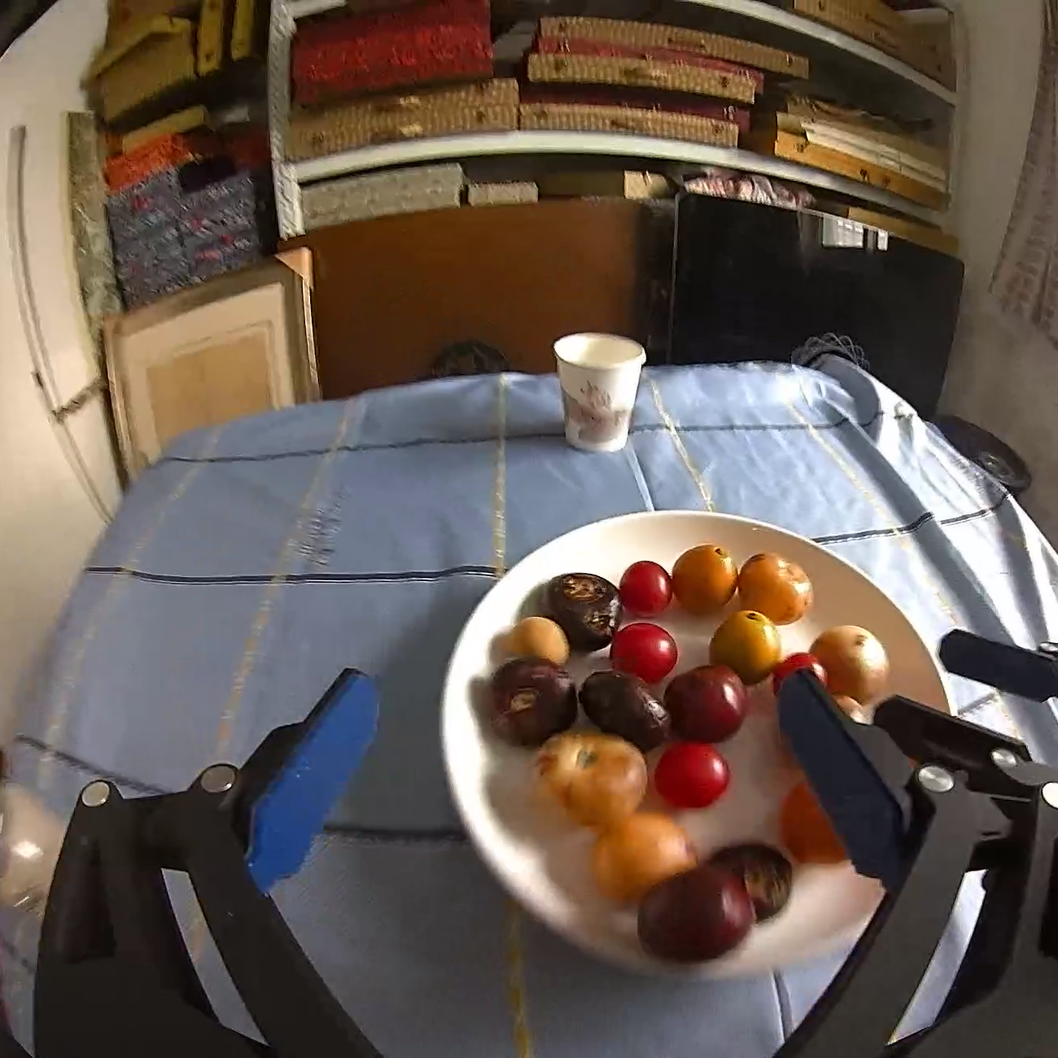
Please identify which of the paper cup and the tomato @ [689, 776] is nearest the camera.
Answer:
The tomato.
What width must the gripper clear to close on the paper cup?
Answer:
About 6.1 cm.
What distance separates the white oval plate from the camera?
Answer:
About 17.4 cm.
